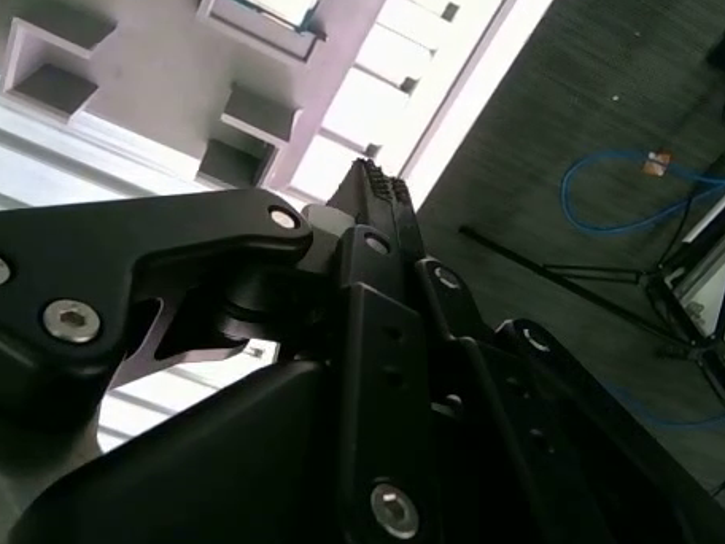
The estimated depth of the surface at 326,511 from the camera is 6.6 centimeters.
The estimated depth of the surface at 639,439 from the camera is 10.8 centimeters.
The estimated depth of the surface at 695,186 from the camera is 131.0 centimeters.
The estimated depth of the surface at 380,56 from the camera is 30.6 centimeters.
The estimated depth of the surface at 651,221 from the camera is 135.5 centimeters.
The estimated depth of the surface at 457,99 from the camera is 31.9 centimeters.
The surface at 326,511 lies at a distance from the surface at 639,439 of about 6.5 centimeters.
